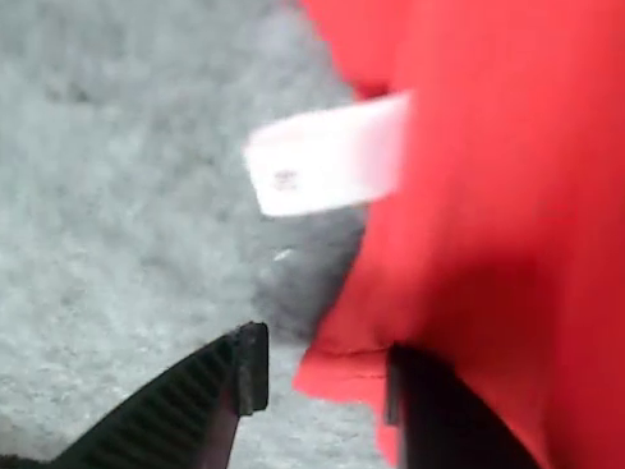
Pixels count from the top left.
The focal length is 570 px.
- closer one (the surface at (56, 30), the surface at (156, 343)): The surface at (56, 30).
- the surface at (3, 276) z-depth: 12.3 cm.
- the surface at (235, 53) observed depth: 7.8 cm.
- the surface at (269, 83) depth (from camera): 8.0 cm.
- camera-to-surface at (363, 44) distance: 7.5 cm.
- the surface at (26, 63) depth value: 8.4 cm.
- range the surface at (269, 83) to the surface at (156, 343): 7.5 cm.
- dist the surface at (56, 30) to the surface at (363, 44): 4.2 cm.
